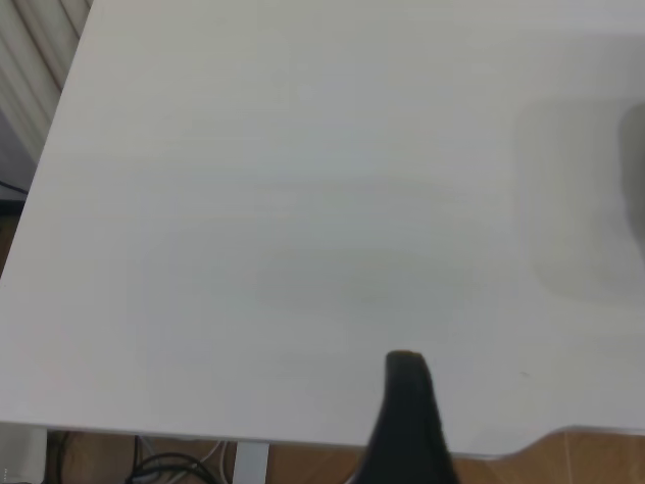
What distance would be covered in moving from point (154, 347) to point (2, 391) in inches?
4.53

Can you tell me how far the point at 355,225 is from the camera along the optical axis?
535mm

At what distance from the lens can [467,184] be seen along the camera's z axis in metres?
0.551

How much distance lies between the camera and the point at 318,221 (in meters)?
0.538

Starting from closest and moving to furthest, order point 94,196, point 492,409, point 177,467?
point 492,409
point 94,196
point 177,467

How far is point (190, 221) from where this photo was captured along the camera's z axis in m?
0.540

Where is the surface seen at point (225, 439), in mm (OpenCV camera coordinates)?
(-72, 146, 462)

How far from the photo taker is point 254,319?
1.637 ft

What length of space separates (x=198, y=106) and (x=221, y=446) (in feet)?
3.144

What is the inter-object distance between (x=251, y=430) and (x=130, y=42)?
403mm

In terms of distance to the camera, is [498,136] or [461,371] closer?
[461,371]

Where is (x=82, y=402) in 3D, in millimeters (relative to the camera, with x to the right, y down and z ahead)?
(-180, 121, 472)

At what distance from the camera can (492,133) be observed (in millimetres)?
575

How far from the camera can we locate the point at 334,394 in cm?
47.0

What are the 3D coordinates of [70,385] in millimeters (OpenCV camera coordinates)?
(-190, 109, 478)

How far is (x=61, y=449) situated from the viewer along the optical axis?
4.467ft

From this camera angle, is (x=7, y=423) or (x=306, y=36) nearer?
(x=7, y=423)

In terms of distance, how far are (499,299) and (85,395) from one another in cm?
32.9

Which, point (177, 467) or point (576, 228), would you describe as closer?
point (576, 228)

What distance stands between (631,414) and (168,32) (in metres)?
0.539

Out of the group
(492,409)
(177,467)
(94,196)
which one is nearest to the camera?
(492,409)

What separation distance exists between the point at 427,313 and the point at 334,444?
125mm

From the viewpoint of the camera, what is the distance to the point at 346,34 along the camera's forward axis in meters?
0.632
